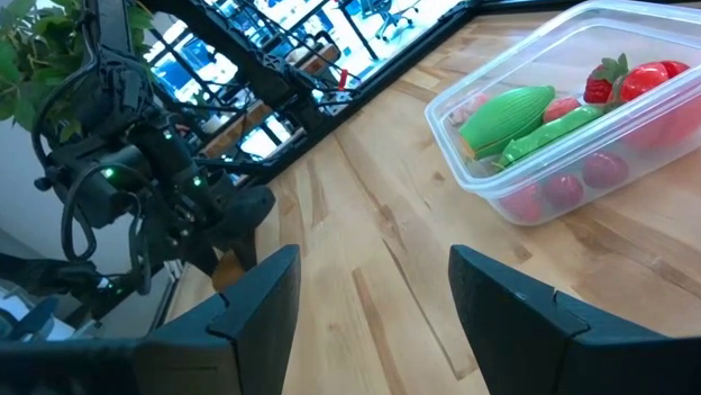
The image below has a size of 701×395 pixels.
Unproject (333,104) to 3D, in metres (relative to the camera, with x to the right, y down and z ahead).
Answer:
(-0.035, -0.186, 0.733)

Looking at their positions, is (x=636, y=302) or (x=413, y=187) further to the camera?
(x=413, y=187)

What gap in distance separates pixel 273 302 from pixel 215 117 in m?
2.00

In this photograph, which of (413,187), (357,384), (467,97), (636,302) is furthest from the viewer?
(413,187)

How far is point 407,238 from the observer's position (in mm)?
348

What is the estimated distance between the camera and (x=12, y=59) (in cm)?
41.4

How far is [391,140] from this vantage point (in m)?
0.52

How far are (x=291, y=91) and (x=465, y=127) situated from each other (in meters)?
0.42

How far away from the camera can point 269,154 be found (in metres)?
0.77

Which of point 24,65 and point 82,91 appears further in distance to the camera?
point 24,65

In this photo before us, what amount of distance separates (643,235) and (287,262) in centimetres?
22.7

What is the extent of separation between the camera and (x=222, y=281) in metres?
0.45

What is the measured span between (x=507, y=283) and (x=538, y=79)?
0.33 m

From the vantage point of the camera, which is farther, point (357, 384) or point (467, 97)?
point (467, 97)

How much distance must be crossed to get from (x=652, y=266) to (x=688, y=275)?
0.050 ft

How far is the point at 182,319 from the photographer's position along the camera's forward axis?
63 millimetres

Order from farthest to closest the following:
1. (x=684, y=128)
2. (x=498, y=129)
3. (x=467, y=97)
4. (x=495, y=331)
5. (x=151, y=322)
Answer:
1. (x=151, y=322)
2. (x=467, y=97)
3. (x=498, y=129)
4. (x=684, y=128)
5. (x=495, y=331)

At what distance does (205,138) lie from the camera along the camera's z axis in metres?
1.80

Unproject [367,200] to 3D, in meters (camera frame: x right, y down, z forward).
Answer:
(0.021, 0.004, 0.442)

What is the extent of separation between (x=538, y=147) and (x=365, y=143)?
338 mm

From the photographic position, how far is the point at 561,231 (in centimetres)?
25.2

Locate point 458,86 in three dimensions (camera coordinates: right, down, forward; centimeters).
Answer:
(10.3, -10.6, 34.8)

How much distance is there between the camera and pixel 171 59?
2.91 m
